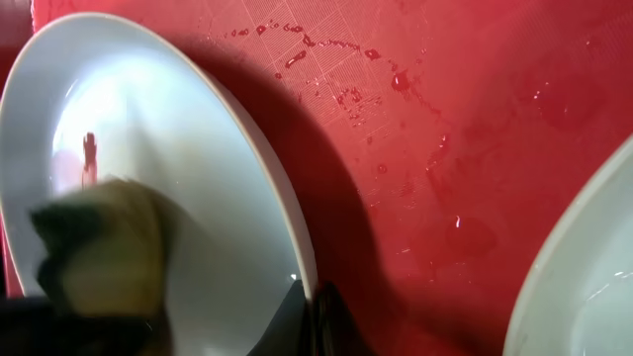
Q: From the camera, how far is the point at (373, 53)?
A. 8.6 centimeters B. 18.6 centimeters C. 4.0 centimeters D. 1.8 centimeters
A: A
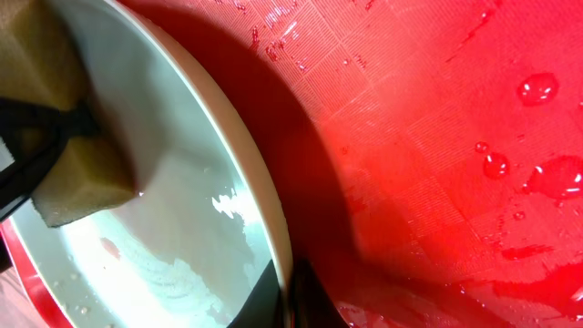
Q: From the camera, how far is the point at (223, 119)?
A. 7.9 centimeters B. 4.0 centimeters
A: A
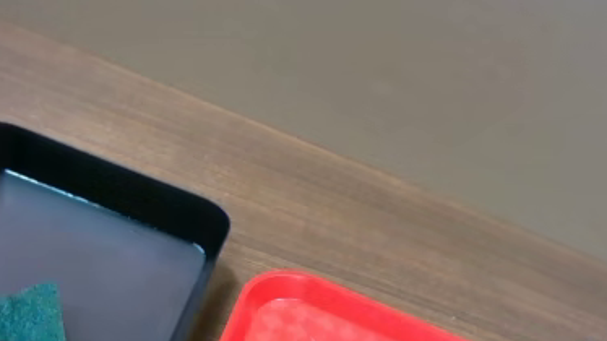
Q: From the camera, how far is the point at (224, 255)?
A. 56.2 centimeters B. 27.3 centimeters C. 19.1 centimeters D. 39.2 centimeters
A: D
